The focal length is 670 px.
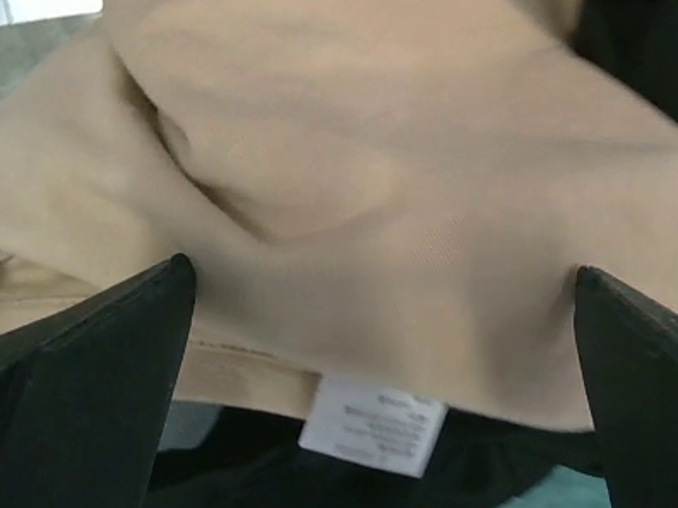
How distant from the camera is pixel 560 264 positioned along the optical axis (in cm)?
14.5

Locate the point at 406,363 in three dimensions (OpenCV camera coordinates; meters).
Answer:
(0.015, 0.024, 0.151)

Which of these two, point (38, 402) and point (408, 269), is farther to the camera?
point (408, 269)

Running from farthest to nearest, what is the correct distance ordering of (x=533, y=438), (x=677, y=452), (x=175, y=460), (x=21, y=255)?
1. (x=533, y=438)
2. (x=175, y=460)
3. (x=21, y=255)
4. (x=677, y=452)

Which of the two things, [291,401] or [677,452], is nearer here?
[677,452]

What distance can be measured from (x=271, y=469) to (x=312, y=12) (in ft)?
0.44

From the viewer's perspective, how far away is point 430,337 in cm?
15.0

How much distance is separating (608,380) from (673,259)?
4.2 cm

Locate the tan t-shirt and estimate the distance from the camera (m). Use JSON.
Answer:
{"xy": [379, 127], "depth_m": 0.159}

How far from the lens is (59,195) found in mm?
165

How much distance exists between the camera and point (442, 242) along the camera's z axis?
14.8 centimetres

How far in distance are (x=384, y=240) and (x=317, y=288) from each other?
0.72 inches

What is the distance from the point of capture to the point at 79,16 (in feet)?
0.87

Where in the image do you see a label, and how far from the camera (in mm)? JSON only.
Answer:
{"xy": [372, 426], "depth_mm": 168}

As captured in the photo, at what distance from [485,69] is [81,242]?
106mm

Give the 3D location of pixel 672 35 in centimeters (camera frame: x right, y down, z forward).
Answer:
(7.9, -5.2, 14.8)

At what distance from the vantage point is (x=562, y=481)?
0.984ft

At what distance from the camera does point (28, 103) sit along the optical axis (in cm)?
17.7

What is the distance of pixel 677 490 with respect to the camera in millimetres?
90
